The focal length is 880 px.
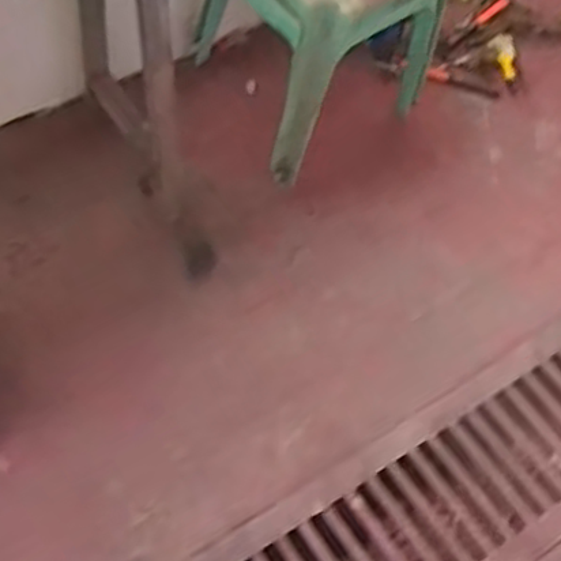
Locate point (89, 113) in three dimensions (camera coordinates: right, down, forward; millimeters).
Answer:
(-454, -396, 2088)

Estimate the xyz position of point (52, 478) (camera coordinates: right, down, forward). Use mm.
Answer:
(-409, 355, 1586)

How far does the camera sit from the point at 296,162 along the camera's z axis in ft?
6.180

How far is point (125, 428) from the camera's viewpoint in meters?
1.643

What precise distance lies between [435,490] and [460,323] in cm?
34.1

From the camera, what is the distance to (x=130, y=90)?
217.9 cm

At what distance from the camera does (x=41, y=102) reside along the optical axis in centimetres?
201.4

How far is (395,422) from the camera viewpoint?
5.476 ft

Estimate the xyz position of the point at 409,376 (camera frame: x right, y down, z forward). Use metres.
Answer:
(0.251, 0.187, 1.731)

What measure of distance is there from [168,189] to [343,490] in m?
0.727

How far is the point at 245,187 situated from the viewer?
1.933 m

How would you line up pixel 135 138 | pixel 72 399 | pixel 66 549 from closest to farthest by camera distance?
pixel 66 549 < pixel 72 399 < pixel 135 138

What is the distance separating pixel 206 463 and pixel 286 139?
666mm

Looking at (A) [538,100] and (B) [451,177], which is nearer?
(B) [451,177]

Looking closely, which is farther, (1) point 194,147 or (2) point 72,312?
(1) point 194,147

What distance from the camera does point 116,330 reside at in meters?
1.763

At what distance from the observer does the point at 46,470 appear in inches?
62.76

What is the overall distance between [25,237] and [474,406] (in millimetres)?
989

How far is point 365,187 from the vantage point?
78.53 inches

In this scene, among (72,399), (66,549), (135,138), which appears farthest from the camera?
(135,138)

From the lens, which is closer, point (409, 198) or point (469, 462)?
point (469, 462)

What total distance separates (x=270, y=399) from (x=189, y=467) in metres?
0.203

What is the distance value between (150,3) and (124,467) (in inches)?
32.09
